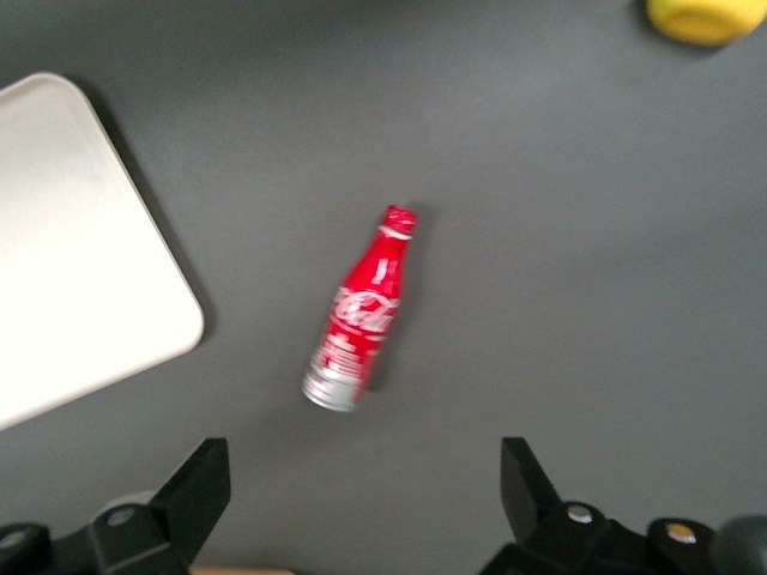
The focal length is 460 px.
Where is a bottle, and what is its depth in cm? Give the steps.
Position in the image: (363, 310)
Endpoints: (324, 407), (404, 209)
Size in pixels = √((404 - 324)² + (407 - 209)²) = 214 px
Actual size ≈ 18.8 cm
Depth = focal length × actual size / size in pixels = 460 × 18.8 / 214 = 40.4 cm
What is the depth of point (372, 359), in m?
0.41
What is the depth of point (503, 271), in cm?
42.0
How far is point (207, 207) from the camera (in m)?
0.42
